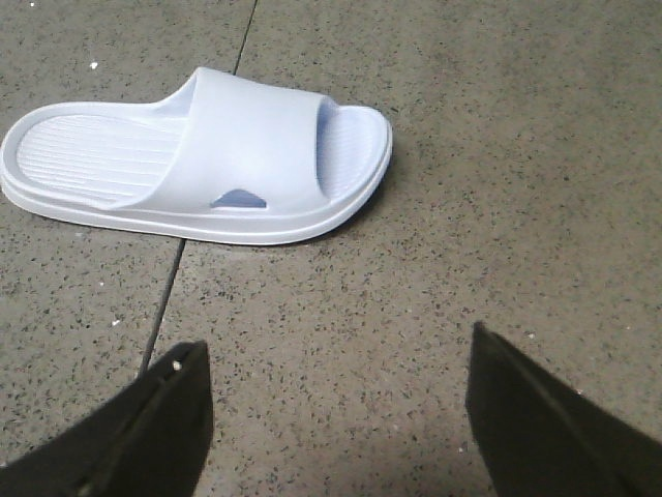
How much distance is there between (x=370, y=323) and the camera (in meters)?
0.28

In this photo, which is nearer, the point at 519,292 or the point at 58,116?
the point at 519,292

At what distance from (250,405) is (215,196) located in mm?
112

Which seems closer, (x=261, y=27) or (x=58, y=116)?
(x=58, y=116)

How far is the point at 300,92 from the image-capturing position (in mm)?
314

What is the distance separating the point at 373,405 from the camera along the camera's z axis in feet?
0.82

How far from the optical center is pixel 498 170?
0.34 meters

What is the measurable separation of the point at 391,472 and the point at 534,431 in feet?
0.56

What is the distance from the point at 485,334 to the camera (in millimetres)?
111

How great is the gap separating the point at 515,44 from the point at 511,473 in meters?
0.40

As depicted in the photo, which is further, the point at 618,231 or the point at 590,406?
the point at 618,231

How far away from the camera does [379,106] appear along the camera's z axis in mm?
374

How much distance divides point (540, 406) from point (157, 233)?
0.857ft

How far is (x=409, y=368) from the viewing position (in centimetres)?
26.2

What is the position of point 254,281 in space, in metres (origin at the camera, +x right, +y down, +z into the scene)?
(-0.042, 0.026, 0.291)

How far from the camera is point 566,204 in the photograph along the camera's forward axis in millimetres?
323

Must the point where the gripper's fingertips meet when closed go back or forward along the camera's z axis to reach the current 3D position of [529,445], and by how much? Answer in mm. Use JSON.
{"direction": "back", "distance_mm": 31}

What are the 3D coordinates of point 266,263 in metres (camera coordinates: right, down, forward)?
(-0.036, 0.016, 0.298)

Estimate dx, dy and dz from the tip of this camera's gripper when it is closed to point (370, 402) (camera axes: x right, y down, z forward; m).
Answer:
(0.018, 0.050, 0.136)

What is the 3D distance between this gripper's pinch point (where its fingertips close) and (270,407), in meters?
0.15

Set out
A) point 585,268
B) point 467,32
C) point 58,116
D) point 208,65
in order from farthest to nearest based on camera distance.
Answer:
point 467,32, point 208,65, point 58,116, point 585,268

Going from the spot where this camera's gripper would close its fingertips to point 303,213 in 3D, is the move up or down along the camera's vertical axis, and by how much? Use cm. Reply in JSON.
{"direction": "up", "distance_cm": 4.5}

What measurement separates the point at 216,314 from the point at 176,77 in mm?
205

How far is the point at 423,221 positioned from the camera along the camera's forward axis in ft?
1.03

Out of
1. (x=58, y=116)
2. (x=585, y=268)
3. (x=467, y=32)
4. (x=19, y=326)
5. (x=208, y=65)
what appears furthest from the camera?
(x=467, y=32)

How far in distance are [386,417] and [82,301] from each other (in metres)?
0.17

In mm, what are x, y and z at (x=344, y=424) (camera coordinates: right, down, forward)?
(8, 90, 247)
